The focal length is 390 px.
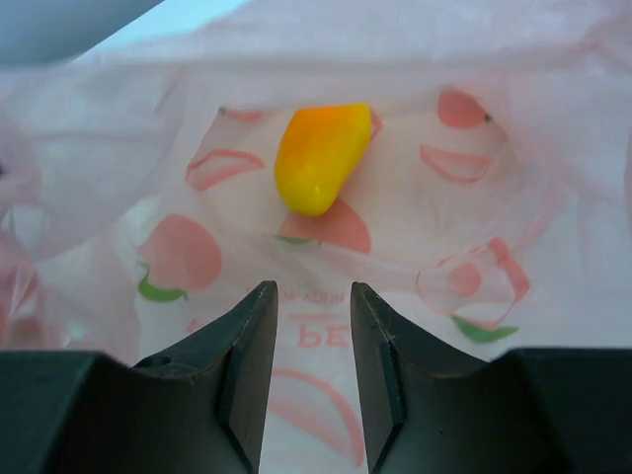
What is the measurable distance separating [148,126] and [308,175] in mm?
167

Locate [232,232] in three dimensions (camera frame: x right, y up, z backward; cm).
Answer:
(-6.4, 0.2, -31.0)

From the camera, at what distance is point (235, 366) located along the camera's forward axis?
0.084 meters

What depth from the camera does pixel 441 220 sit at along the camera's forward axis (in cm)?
29.4

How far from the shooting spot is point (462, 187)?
0.305 metres

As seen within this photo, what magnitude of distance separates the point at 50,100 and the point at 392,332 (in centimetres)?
39.1

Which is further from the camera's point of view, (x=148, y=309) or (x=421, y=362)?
(x=148, y=309)

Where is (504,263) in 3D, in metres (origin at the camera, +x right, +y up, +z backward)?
(0.134, -0.019, -0.271)

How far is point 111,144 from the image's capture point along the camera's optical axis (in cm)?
34.6

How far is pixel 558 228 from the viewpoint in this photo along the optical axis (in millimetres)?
277

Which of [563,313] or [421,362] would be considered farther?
[563,313]

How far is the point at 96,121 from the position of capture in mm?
347

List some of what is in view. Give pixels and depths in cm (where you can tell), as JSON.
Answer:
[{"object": "plastic bag", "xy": [118, 128]}, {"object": "yellow-orange fruit", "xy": [321, 158], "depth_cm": 29.0}]

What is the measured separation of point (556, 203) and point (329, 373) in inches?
8.12

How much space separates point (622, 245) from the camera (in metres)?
0.265

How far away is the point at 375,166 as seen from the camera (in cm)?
32.5

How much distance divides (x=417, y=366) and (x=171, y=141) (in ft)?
1.118

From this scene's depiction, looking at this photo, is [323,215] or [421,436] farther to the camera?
[323,215]
